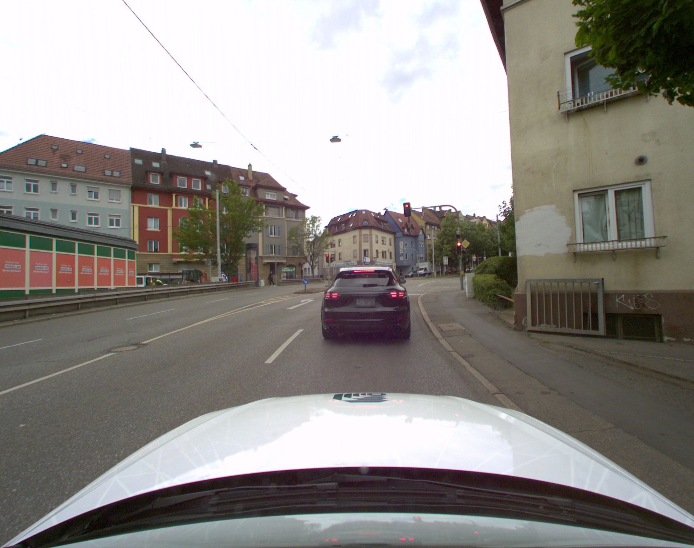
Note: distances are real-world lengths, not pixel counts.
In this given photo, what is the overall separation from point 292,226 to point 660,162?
51.6 meters

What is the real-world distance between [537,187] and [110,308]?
56.0 feet

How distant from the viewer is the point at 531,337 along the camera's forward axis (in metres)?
6.40

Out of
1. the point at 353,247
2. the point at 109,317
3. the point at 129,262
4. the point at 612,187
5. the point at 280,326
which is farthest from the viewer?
the point at 353,247

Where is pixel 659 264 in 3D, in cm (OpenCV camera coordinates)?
(584, -17, 590)

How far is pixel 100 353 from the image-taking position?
6548 millimetres

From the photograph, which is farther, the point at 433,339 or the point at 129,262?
the point at 129,262

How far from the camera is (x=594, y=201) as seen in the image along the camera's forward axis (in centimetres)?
667

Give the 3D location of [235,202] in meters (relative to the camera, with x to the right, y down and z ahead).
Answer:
(-9.87, -6.23, 28.94)

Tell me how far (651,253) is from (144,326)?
40.9ft

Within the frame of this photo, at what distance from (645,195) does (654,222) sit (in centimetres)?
55

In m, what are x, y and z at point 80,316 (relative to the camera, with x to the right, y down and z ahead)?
(-10.15, 1.61, 12.69)

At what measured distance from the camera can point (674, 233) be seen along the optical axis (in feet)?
19.0

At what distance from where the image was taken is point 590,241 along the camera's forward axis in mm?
6627

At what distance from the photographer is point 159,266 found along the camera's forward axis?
4645 cm

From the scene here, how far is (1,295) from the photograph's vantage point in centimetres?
1258

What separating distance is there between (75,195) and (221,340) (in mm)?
47371

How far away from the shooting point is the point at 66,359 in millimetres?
6161

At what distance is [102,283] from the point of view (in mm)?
17584

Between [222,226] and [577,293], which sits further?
[222,226]

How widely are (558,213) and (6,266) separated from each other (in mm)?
18546

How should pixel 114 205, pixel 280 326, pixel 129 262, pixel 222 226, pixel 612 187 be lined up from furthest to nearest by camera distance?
pixel 114 205 → pixel 222 226 → pixel 129 262 → pixel 280 326 → pixel 612 187

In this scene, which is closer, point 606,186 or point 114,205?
point 606,186
